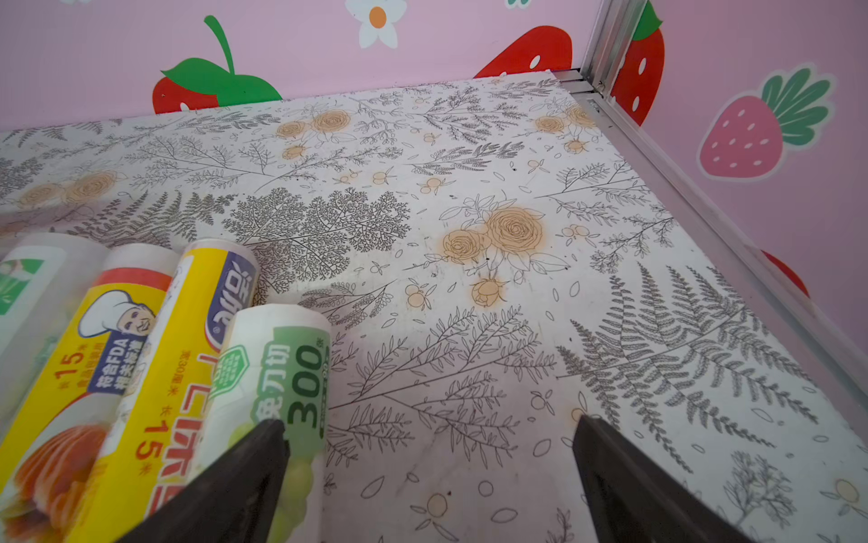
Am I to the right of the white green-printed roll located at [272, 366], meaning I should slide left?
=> yep
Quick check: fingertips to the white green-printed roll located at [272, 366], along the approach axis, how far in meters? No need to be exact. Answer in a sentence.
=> It's 0.03m.
